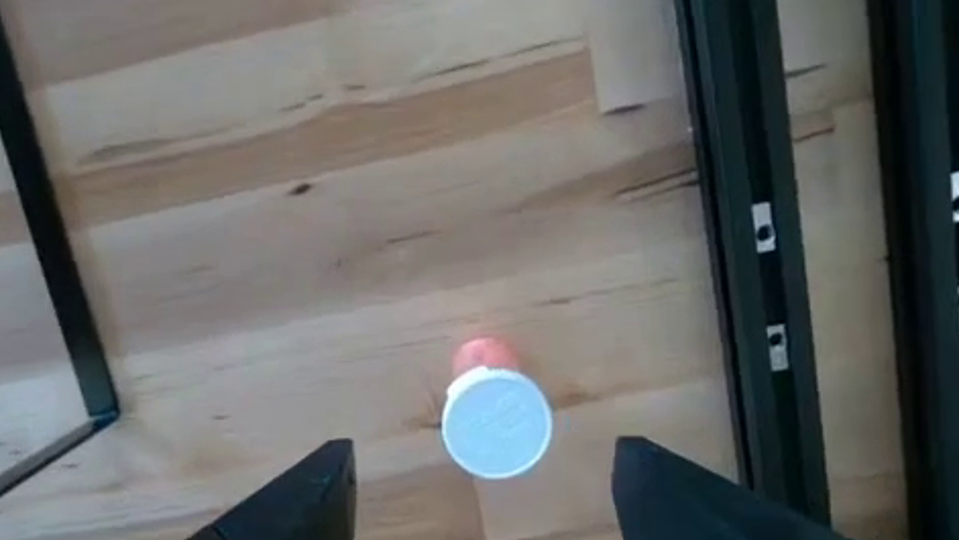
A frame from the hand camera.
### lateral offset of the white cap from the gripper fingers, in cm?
The TCP must translate sideways to align with the white cap, by 0.5 cm to the right.

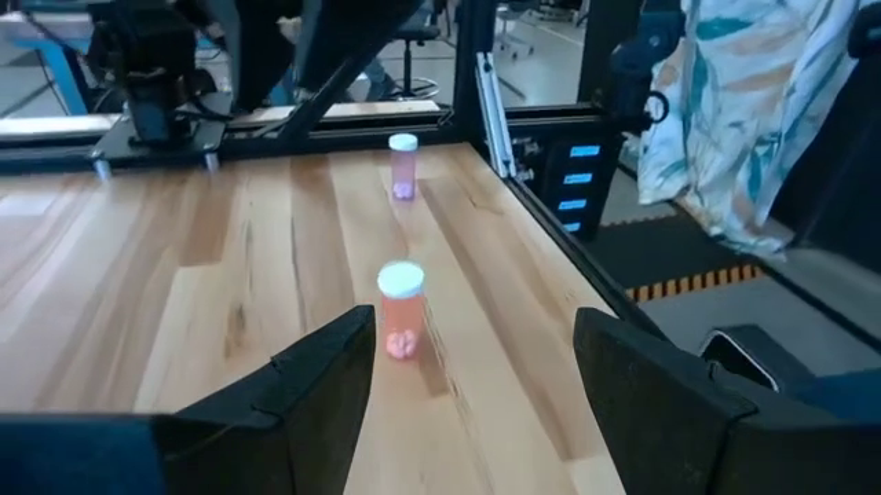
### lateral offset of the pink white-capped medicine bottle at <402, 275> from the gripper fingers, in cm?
The TCP must translate sideways to align with the pink white-capped medicine bottle at <402, 275>, by 3.4 cm to the left.

